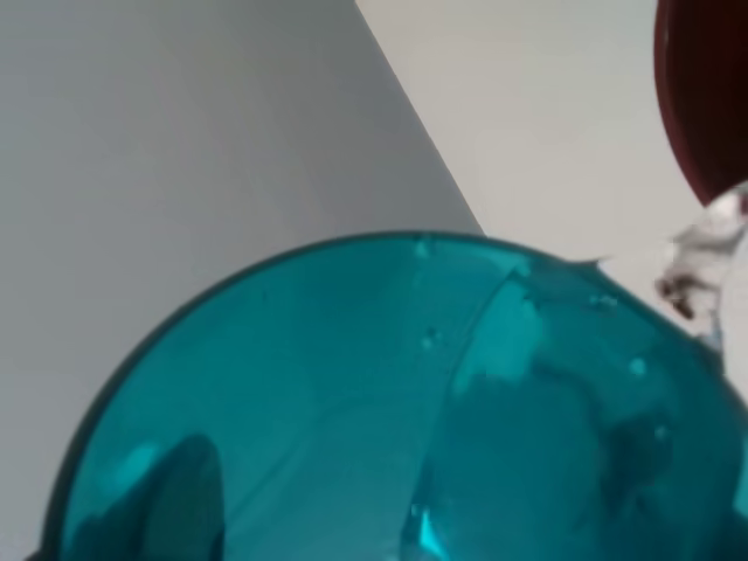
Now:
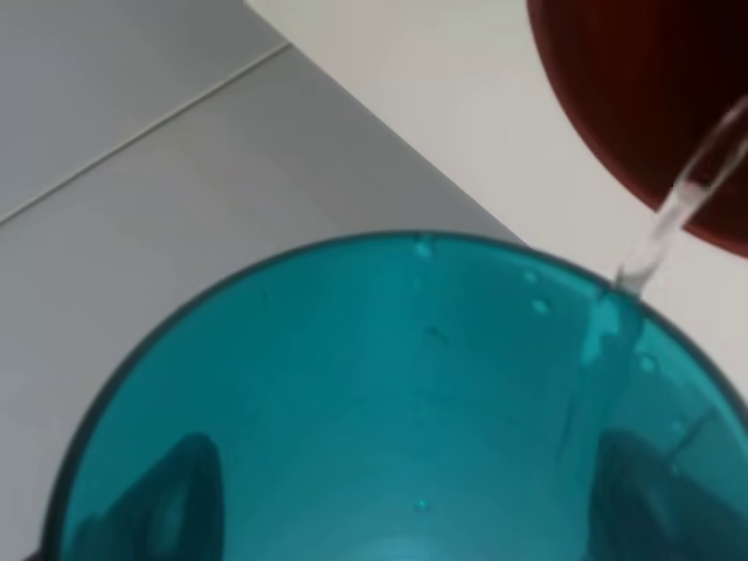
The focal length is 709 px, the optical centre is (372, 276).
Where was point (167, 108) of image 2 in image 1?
out of view
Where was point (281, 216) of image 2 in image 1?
[246, 102]
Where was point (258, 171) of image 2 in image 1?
[239, 47]
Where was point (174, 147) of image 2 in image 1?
out of view
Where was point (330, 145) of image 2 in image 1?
[320, 52]
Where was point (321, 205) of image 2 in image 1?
[292, 107]
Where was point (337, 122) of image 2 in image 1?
[334, 32]
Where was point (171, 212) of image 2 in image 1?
[133, 50]
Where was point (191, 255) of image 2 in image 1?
[139, 102]
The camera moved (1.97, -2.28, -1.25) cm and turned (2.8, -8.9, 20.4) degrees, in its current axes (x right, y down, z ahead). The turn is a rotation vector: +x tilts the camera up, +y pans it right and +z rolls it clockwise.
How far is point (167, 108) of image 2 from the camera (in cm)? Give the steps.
In image 1: out of view, so can't triangulate
Estimated depth ≈ 44.9 cm
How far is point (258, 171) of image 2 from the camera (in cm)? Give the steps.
In image 1: (239, 47)
Lens distortion: small
Corrected for the turn = (239, 47) rotated by (-2.8, 8.9, -20.4) degrees = (287, 128)
Disparity in y = 128 - 171 = -43 px
Pixels from centre = 128 - 276 = -148 px
Depth = (focal length × move down - pixels from centre × move ahead) / disparity = (709 × (-2.28) - (-148) × (-1.25)) / (-43) = (-1616.52 - 185) / (-43) = -1801.52 / (-43) = 41.9 cm
